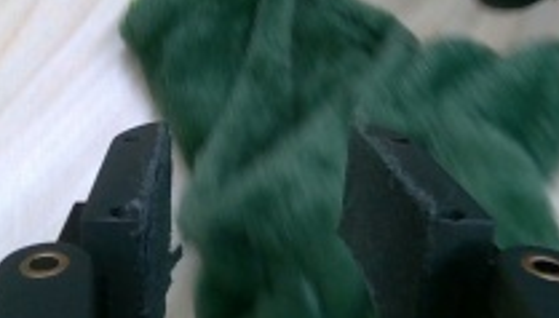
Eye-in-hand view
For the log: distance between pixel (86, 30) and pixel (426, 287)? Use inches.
7.1
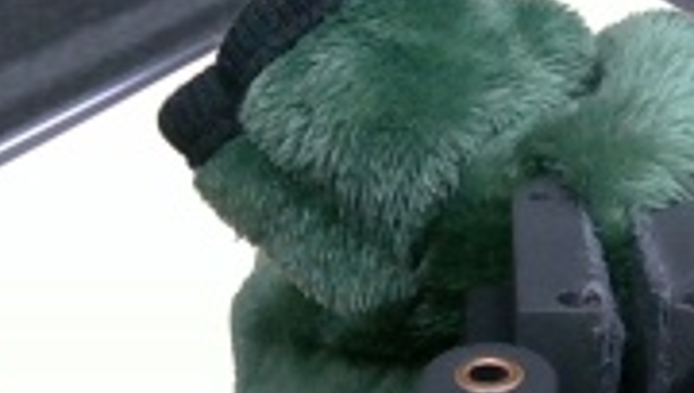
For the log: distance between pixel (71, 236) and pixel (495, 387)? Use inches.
18.1
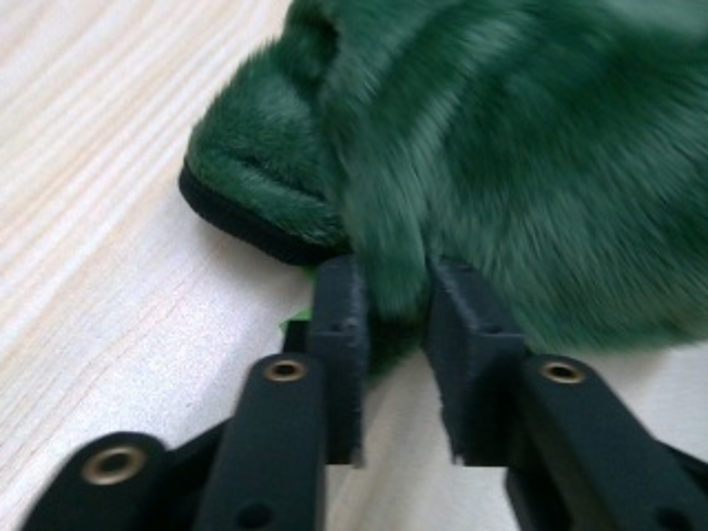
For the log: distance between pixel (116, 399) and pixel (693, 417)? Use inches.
6.1
